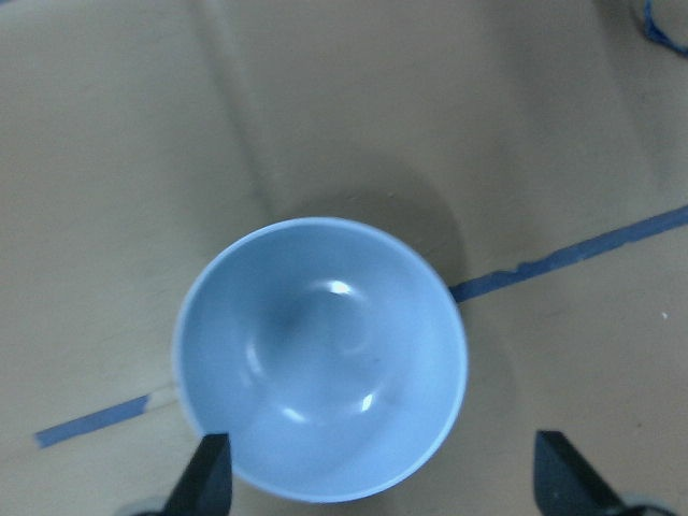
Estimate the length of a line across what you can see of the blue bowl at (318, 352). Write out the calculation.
Real span ≈ 13.7 cm
Opposite edges: (222, 253), (422, 463)
Span in the image = √((422 − 222)² + (463 − 253)²) = 290 px
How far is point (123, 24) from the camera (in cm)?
26.9
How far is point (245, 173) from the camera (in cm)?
27.6
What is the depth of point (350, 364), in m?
0.277
